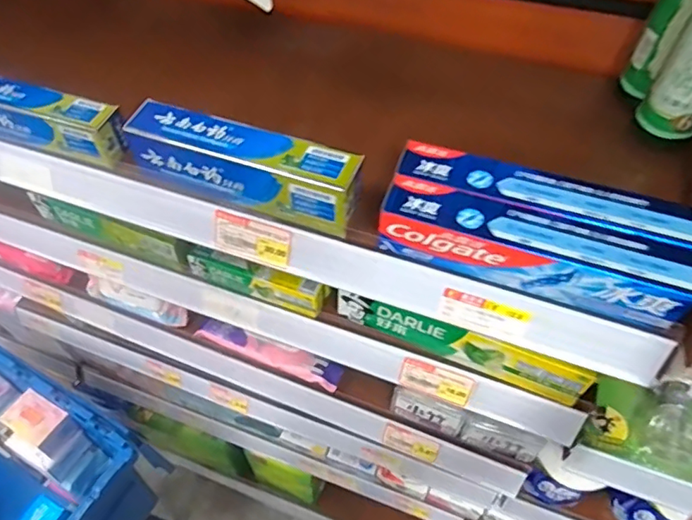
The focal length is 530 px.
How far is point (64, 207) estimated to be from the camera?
59.6 cm

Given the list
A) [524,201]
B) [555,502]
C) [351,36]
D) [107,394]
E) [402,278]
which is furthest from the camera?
[107,394]

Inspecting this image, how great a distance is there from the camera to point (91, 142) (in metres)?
0.448

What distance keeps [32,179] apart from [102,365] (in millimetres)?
842

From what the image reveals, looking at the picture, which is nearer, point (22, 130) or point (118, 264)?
point (22, 130)

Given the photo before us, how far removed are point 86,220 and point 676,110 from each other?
1.926ft

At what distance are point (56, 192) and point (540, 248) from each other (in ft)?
1.446

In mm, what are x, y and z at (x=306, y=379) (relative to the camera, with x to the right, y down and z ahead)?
(-52, 155, 689)

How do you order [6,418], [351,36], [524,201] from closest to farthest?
[524,201], [351,36], [6,418]

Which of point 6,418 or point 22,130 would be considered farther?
point 6,418

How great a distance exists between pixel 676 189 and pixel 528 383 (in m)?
0.213

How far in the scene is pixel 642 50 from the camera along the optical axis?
482 mm

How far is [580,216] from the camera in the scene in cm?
37.9

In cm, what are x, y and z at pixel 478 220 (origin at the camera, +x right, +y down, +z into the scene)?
(9.1, -2.7, 37.7)

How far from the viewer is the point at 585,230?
0.372 meters

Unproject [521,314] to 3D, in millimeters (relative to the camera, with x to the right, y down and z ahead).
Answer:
(129, 40, 405)

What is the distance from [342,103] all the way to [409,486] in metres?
0.733

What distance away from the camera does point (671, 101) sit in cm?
44.8

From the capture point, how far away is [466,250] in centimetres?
38.4

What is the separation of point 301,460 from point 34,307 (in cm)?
63.3

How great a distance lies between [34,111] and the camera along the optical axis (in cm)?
45.0

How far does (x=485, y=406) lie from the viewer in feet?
1.761
